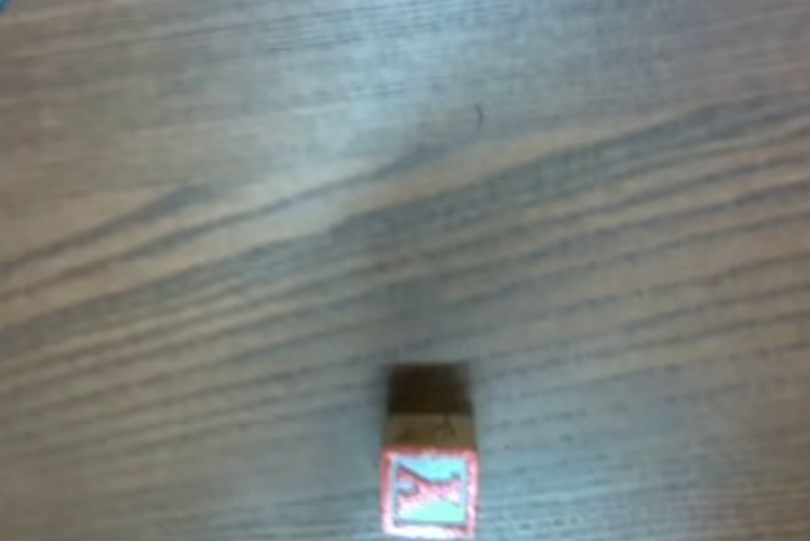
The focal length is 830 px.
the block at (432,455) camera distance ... 25.0cm
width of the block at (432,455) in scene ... 2.9cm
